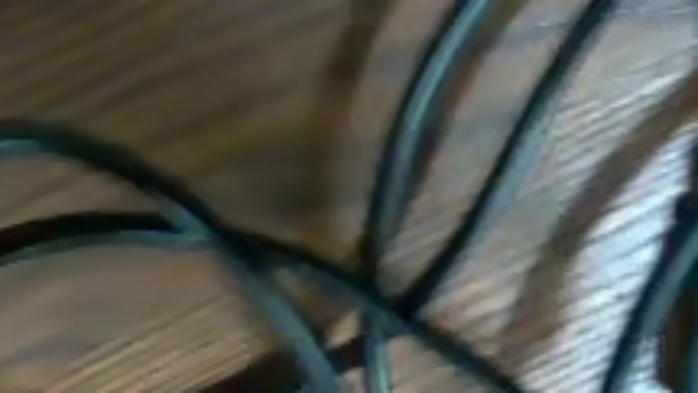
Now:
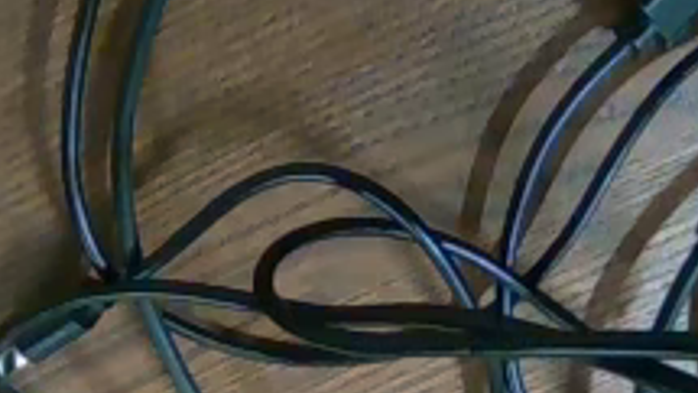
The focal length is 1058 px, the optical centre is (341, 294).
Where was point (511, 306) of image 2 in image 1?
[378, 347]
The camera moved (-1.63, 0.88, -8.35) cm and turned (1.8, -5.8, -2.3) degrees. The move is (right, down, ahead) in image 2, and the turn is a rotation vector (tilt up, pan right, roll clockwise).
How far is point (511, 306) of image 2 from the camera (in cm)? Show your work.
Same point in image 1: (378, 347)
Lens distortion: small
With the camera's turn undone = (378, 347) rotated by (-1.8, 5.8, 2.3) degrees = (483, 385)
Disparity in y = 385 − 306 = 79 px
Pixels from centre = 385 − 294 = 91 px
Depth = (focal length × move down − pixels from centre × move ahead) ÷ disparity = (1058 × 0.88 − 91 × (-8.35)) ÷ 79 = (931.04 − (-759.85)) ÷ 79 = 1690.89 ÷ 79 = 21.4 cm
